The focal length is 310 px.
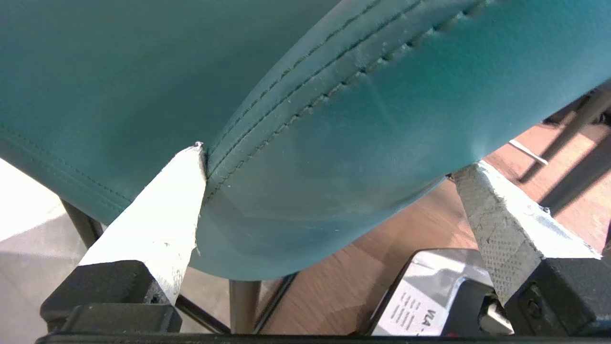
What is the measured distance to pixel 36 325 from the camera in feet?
2.17

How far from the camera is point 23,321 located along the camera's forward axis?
0.66 metres

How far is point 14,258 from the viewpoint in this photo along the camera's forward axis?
2.426 feet

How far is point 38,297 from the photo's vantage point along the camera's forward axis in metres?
0.69

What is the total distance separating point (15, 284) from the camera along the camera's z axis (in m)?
0.70
